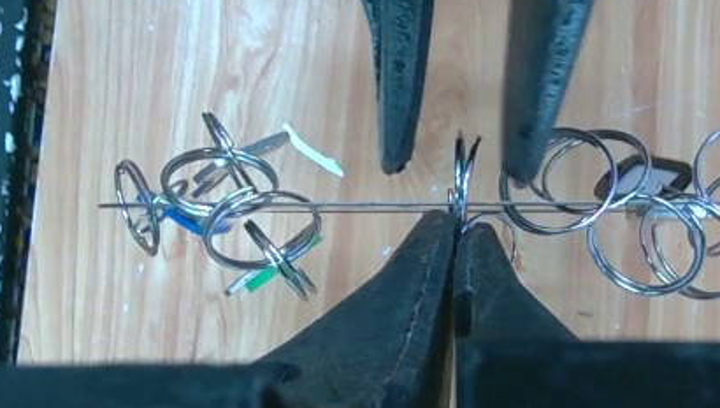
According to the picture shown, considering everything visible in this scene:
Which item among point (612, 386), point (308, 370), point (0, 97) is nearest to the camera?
point (612, 386)

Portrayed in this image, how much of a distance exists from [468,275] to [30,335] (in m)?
0.274

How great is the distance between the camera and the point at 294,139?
0.339 m

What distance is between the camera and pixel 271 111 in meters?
0.340

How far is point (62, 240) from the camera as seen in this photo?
1.109ft

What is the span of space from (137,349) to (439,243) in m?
0.241

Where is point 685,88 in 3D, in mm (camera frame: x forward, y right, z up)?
(347, 160, 56)

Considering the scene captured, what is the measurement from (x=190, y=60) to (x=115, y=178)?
0.192 ft

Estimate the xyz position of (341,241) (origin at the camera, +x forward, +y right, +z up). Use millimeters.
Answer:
(342, -7, -16)

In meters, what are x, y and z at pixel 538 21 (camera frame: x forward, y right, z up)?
(0.125, 0.031, 0.031)

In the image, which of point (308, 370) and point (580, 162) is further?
point (580, 162)

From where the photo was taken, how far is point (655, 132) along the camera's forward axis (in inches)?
13.65

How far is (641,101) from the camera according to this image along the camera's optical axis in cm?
34.6

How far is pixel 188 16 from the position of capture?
338mm

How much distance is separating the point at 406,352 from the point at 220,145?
0.259 m

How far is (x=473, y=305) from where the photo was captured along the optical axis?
0.098 m

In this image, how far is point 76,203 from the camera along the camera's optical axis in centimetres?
33.8

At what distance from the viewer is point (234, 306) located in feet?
1.118

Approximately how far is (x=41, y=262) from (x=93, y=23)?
10.2cm

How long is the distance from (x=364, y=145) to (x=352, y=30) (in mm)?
52

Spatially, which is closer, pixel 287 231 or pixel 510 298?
pixel 510 298

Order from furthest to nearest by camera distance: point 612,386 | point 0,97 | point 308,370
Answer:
point 0,97, point 308,370, point 612,386

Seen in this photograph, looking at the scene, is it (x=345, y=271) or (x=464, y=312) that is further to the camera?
(x=345, y=271)
